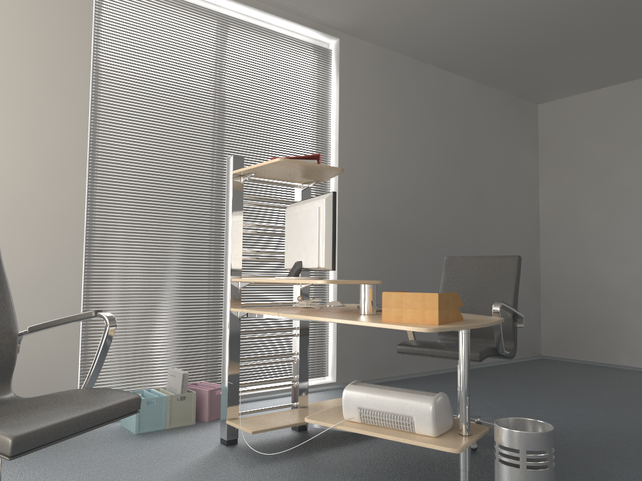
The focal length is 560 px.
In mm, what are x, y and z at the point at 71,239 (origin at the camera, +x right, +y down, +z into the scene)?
(-1488, -6, 3321)

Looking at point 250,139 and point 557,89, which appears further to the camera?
point 557,89

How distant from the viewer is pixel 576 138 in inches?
246

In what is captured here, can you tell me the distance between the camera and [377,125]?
4.95 m

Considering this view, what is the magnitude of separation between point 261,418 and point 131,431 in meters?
0.81

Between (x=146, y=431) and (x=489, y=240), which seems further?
(x=489, y=240)

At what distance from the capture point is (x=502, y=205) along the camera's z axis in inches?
240

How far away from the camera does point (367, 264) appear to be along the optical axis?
4.80 meters

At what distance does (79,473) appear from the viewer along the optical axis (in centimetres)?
252

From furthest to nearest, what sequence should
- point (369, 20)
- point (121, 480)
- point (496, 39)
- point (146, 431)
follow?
point (496, 39) → point (369, 20) → point (146, 431) → point (121, 480)

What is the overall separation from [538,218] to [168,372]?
4.77 meters

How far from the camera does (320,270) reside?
272cm

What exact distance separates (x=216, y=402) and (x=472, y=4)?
3430mm

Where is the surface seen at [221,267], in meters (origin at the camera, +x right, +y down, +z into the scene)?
(-0.72, 0.19, 4.01)

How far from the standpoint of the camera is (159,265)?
3.72 meters

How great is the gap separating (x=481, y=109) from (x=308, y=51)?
2251 mm

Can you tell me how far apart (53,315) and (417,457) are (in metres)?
2.19

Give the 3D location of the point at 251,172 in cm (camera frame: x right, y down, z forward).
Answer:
(-37, -36, 298)

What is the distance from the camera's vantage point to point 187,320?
12.6 ft

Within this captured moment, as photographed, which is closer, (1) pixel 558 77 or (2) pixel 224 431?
(2) pixel 224 431

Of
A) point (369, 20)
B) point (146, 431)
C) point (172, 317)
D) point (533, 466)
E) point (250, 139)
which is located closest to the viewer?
point (533, 466)

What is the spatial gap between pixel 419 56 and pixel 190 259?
2.96 m

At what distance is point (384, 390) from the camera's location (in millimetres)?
2322
